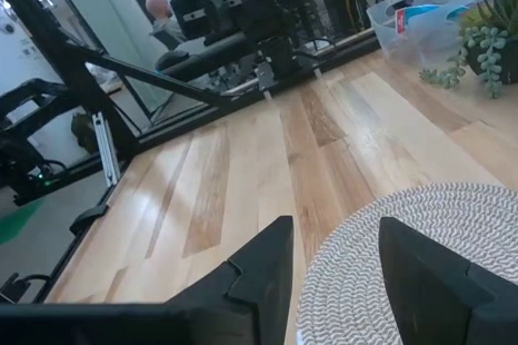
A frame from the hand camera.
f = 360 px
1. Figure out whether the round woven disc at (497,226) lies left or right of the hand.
right
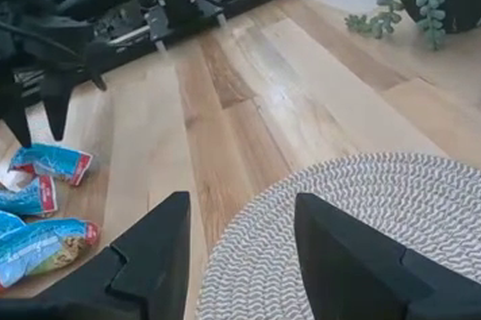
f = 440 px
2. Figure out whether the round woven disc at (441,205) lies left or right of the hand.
right
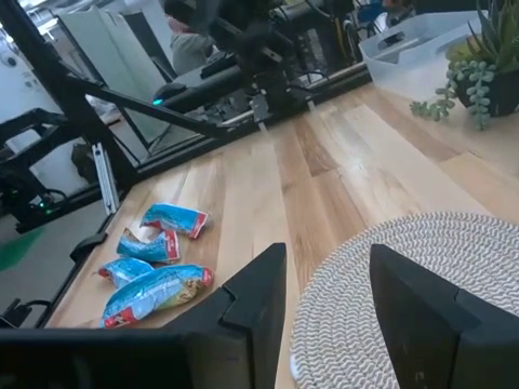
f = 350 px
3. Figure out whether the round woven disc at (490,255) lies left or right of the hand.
right
